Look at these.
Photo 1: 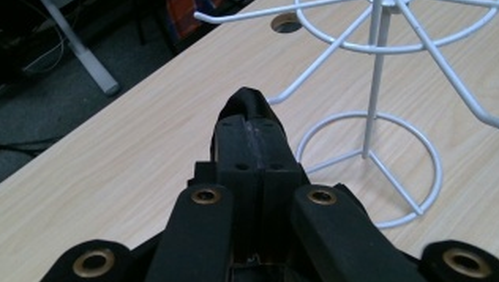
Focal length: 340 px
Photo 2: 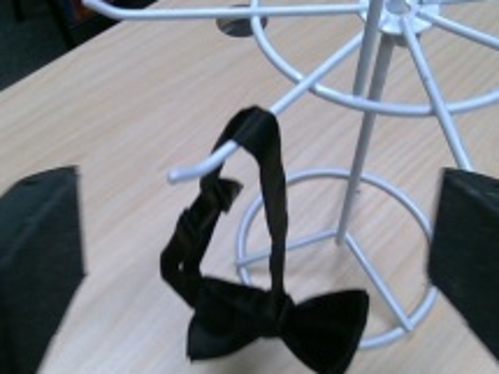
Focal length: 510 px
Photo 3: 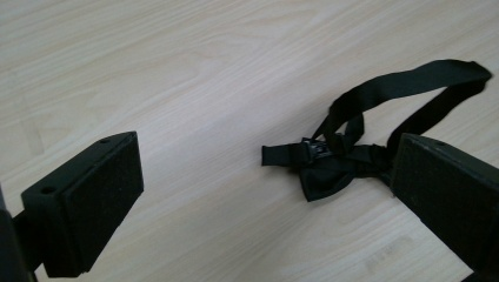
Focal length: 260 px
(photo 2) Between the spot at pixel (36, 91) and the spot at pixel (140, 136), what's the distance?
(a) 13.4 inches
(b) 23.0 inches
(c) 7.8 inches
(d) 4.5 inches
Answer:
(d)
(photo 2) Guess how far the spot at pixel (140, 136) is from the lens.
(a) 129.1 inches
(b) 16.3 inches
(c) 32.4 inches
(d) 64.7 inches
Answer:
(b)
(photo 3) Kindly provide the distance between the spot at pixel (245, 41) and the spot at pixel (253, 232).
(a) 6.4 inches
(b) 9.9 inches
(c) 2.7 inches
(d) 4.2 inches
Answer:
(a)
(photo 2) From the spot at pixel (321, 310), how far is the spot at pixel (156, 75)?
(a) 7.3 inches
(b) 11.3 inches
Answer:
(b)
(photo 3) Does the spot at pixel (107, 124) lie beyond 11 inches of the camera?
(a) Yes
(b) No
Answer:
(b)
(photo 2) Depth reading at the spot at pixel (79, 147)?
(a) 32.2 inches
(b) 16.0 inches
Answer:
(b)
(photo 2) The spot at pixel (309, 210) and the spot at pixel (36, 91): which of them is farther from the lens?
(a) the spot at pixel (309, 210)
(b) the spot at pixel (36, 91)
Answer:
(b)
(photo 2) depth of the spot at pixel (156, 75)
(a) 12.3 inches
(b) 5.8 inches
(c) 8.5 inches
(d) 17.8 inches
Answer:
(d)
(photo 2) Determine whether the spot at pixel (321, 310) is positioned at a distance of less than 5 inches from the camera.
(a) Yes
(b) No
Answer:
(b)
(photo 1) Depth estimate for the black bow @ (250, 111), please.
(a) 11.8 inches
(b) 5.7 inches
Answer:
(b)
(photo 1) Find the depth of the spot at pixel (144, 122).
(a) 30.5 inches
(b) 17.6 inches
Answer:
(b)
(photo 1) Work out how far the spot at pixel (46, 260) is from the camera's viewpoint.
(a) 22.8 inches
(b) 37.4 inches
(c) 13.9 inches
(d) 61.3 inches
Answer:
(c)
